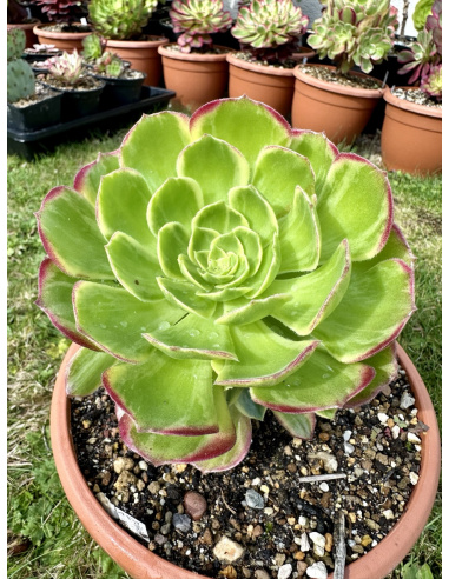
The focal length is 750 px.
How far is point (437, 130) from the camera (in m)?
1.306
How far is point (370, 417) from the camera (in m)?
0.799
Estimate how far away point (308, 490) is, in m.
0.762
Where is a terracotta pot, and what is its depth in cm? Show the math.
Location: (332, 105)
Edge pixels: (294, 98), (371, 113)
Size in pixels = √((371 - 294)² + (113 - 98)²) = 78 px
Physical size ≈ 14.5 cm
Depth = focal length · physical size / size in pixels = 750 · 14.5 / 78 = 139.4 cm
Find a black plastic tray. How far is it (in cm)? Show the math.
Location: (85, 124)
Edge pixels: (8, 150), (175, 93)
Size in pixels = √((175 - 8)² + (150 - 93)²) = 176 px
Physical size ≈ 31.0 cm
Depth = focal length · physical size / size in pixels = 750 · 31.0 / 176 = 132.1 cm
